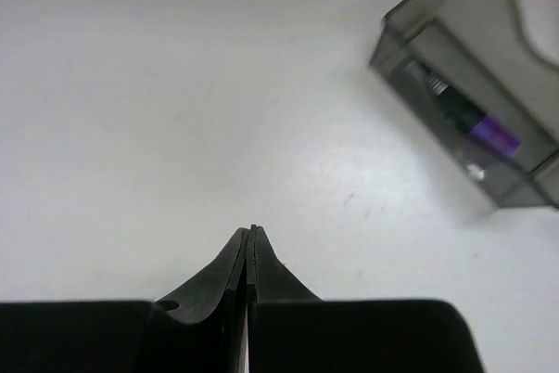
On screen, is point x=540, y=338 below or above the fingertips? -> Below.
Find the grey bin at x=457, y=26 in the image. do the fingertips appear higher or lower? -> Lower.
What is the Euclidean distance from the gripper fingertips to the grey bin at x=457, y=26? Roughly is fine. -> 26 cm.
